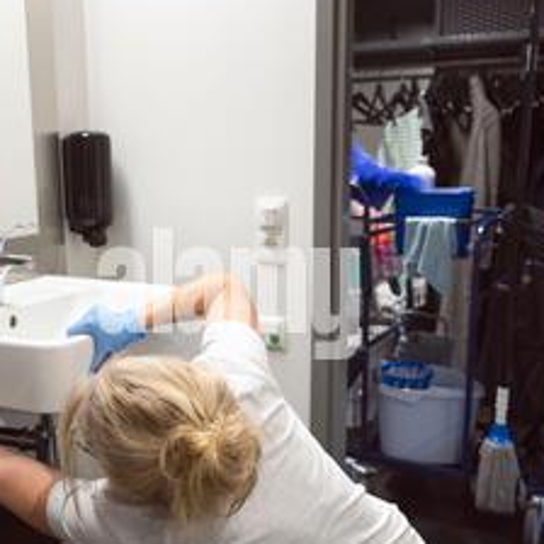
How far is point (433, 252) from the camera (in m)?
2.390
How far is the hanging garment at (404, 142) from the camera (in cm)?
328.7
